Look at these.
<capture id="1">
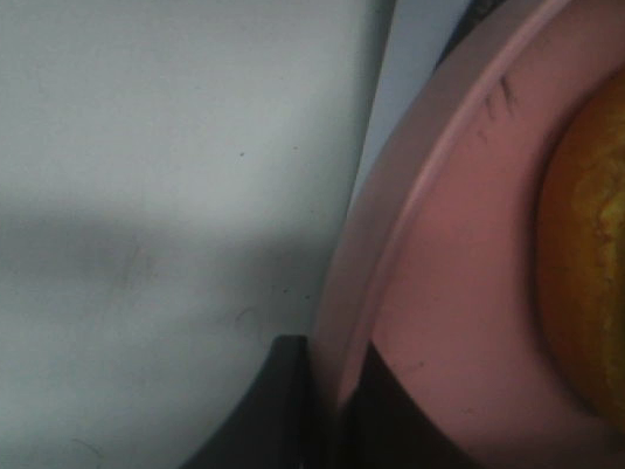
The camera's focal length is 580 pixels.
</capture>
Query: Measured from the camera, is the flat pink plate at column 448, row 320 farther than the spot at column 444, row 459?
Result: yes
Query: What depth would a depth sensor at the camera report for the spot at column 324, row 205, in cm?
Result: 19.1 cm
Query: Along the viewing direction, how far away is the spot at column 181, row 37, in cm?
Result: 16.1 cm
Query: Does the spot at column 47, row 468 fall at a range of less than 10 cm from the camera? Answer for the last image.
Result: no
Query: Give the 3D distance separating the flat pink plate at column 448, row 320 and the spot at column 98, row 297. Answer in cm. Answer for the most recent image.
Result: 9.4 cm
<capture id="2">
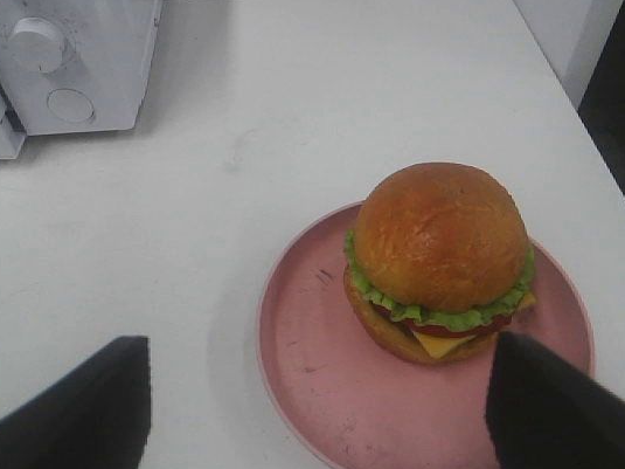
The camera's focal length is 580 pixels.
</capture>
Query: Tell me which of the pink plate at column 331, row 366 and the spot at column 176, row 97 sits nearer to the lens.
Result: the pink plate at column 331, row 366
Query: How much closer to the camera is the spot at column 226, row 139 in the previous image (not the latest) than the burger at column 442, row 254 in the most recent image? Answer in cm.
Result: 13.3 cm
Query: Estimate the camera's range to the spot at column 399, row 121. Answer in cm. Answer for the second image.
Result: 53.0 cm
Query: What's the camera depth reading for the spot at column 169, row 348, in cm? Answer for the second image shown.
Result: 39.1 cm
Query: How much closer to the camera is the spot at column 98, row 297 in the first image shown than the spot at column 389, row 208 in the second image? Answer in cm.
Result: 15.7 cm
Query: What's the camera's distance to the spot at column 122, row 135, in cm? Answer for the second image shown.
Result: 53.0 cm
